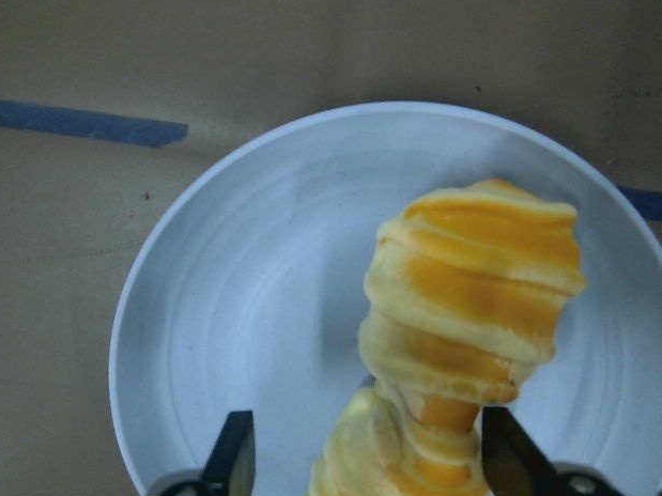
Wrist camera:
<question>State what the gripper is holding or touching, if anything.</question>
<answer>The fingers are apart on either side of the swirled yellow and orange item, with the right one at or against its edge, but no firm grip is visible.</answer>
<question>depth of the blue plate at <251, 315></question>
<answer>19.4 cm</answer>
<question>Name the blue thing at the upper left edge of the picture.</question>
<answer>A strip of tape</answer>
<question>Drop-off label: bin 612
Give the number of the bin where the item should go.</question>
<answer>Bin 612</answer>
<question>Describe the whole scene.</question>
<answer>A pale round plate sits on a brown surface with strips of blue tape on it. A ridged, swirled yellow and orange item is on the plate. Two dark gripper fingers reach in from the bottom of the view.</answer>
